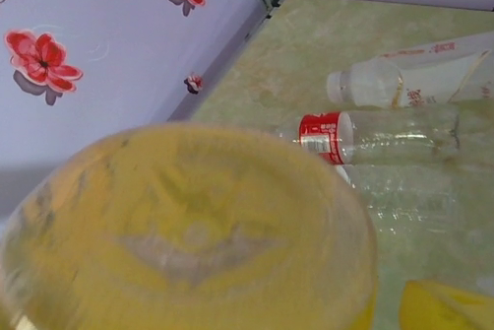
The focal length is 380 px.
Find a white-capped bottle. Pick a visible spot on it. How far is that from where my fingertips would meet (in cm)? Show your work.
Where the fingertips would meet: at (226, 303), depth ≈ 9.3 cm
White-capped bottle: at (477, 66), depth ≈ 37.8 cm
Forward = object depth - fingertip depth = 37.8 - 9.3 = 28.5 cm
Right of the fingertips ≈ 25.6 cm
Down from the fingertips ≈ -12.3 cm
Distance = √(forward² + right² + down²) = √(28.5² + 25.6² + (-12.3)²) = 40.2 cm
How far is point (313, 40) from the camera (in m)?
0.608
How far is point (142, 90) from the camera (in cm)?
67.6
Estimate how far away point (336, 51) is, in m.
0.570
